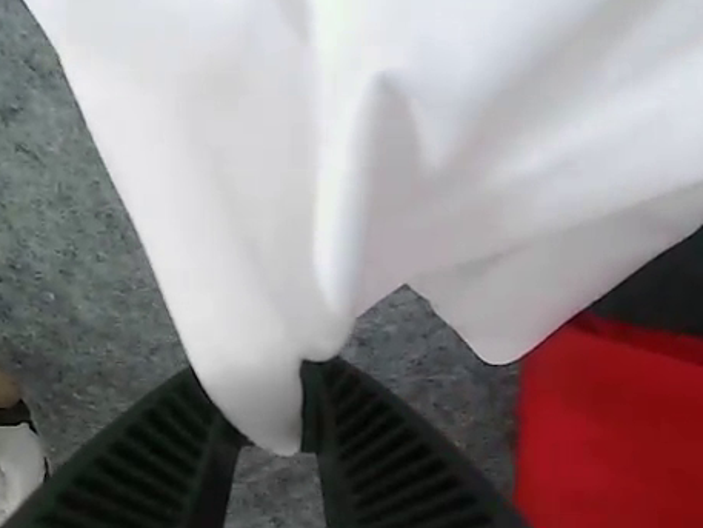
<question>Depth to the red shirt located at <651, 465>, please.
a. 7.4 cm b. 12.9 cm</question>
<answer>b.</answer>
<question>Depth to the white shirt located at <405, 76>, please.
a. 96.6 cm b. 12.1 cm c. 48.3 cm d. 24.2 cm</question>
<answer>b.</answer>
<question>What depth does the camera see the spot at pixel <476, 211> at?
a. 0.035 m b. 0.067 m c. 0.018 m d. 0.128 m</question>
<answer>d.</answer>
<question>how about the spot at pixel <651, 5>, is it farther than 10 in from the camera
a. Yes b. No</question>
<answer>b.</answer>
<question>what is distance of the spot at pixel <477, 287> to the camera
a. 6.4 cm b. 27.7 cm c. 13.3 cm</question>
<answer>c.</answer>
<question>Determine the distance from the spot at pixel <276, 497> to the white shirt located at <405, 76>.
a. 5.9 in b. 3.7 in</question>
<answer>a.</answer>
